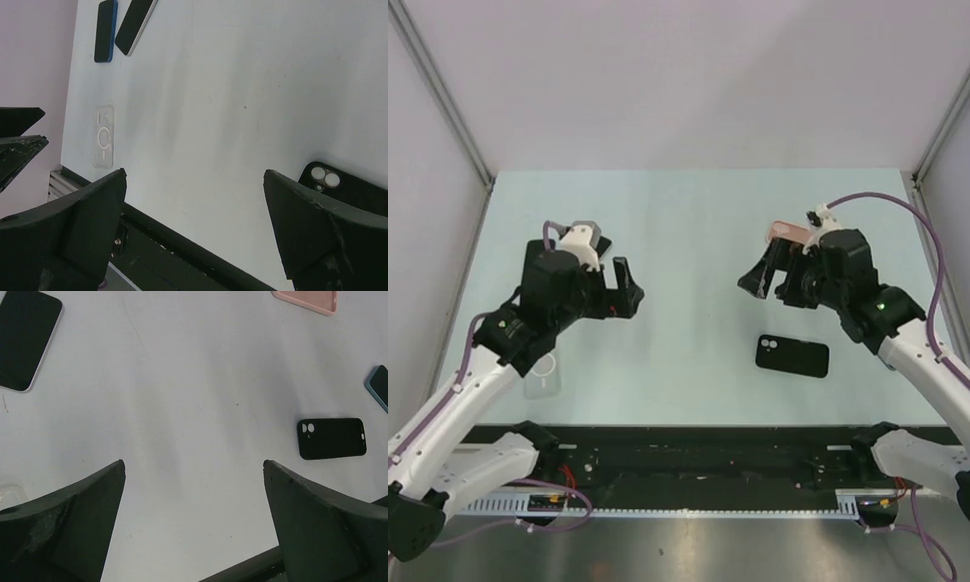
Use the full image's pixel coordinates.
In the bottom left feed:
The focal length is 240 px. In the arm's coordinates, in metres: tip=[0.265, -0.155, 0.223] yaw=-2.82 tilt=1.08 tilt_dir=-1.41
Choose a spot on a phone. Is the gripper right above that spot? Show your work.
Phone: at (24, 340)
Where the gripper would land: (154, 475)
Error right in the image ≈ -0.183 m
Error up in the image ≈ 0.182 m
Image right, in the arm's axes = (cos(yaw), sin(yaw)) = (cos(-2.82), sin(-2.82)) = (-0.949, -0.316)
Image up, in the arm's axes = (-sin(yaw), cos(yaw)) = (0.316, -0.949)
Move = error right × image right + error up × image up = -0.183 × (-0.949, -0.316) + 0.182 × (0.316, -0.949) = (0.231, -0.115) m
Goal = tip + move = (0.265, -0.155) + (0.231, -0.115) = (0.496, -0.270) m
Length of the move = √(0.231² + (-0.115)²) = 0.258 m
Lined up (within 0.02 m)? 0.258 ≥ 0.02, so no
